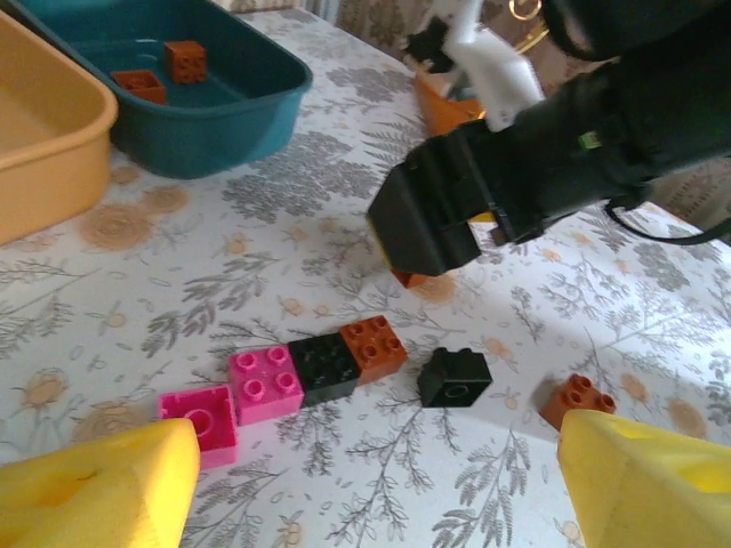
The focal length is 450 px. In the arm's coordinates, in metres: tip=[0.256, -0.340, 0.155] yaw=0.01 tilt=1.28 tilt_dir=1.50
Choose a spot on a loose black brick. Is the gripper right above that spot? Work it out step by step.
Loose black brick: at (454, 377)
Going straight down, the gripper lands: below the picture
Error right in the picture ≈ 0.071 m
Error up in the picture ≈ 0.092 m
Picture right, in the arm's axes = (cos(yaw), sin(yaw)) = (cos(0.01), sin(0.01)) = (1.000, 0.010)
Picture up, in the arm's axes = (-sin(yaw), cos(yaw)) = (-0.010, 1.000)
Move = error right × picture right + error up × picture up = 0.071 × (1.000, 0.010) + 0.092 × (-0.010, 1.000) = (0.070, 0.093) m
Target = tip + move = (0.256, -0.340) + (0.070, 0.093) = (0.326, -0.247) m
Length of the move = √(0.070² + 0.093²) = 0.116 m
Lined up (within 0.02 m)? 0.116 ≥ 0.02, so no
